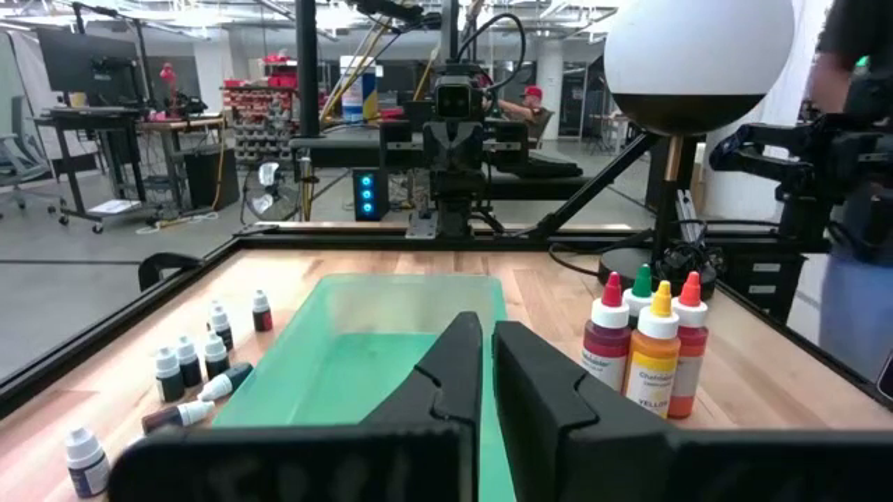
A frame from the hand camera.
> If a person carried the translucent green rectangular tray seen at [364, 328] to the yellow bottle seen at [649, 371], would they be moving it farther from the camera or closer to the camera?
closer
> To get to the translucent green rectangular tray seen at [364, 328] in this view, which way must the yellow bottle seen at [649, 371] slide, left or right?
left
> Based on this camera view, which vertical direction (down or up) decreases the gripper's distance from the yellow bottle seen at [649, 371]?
down
